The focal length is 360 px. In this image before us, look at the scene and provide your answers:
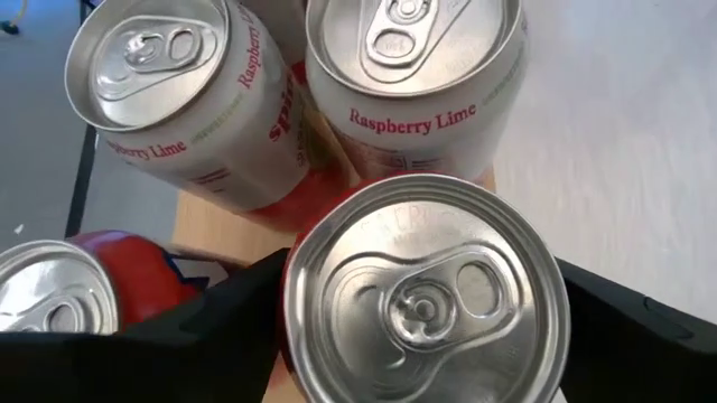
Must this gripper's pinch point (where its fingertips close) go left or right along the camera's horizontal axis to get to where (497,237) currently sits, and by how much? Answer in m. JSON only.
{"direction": "right", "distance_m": 0.018}

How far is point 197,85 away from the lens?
0.330 feet

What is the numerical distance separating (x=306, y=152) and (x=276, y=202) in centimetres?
2.7

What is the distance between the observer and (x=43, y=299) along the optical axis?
0.291 feet

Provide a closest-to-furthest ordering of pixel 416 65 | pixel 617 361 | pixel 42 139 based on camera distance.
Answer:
pixel 617 361 < pixel 416 65 < pixel 42 139

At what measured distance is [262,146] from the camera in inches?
4.81

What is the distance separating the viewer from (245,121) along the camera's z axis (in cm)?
11.0

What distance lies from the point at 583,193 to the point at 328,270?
1.068 ft

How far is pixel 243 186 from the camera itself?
0.444 ft

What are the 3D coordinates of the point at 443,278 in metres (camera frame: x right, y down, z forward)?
(0.016, 0.015, 0.072)

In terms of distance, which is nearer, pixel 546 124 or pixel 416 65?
pixel 416 65

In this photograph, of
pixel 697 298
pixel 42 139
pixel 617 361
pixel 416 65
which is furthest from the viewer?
pixel 42 139

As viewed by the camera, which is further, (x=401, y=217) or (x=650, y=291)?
(x=650, y=291)

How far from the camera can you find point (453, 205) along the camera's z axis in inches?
3.09

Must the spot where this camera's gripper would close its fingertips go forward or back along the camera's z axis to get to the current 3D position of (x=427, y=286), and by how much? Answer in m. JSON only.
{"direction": "back", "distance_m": 0.037}

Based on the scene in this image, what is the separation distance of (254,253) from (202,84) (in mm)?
135

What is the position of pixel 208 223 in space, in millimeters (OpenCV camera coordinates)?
(-97, 12, 229)

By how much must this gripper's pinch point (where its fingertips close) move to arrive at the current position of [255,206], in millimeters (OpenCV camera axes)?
(-56, -18, 48)

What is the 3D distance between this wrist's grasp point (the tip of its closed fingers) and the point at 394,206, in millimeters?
36

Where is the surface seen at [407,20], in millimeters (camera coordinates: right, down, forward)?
(11, -46, 91)

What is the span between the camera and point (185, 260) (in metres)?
0.115

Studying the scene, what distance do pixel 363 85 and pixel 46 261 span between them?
0.093 m

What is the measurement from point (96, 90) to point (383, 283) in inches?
4.04

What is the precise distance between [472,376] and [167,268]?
0.085 m

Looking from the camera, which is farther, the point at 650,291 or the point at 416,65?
the point at 650,291

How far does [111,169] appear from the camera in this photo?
1360mm

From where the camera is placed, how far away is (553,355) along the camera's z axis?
2.63 inches
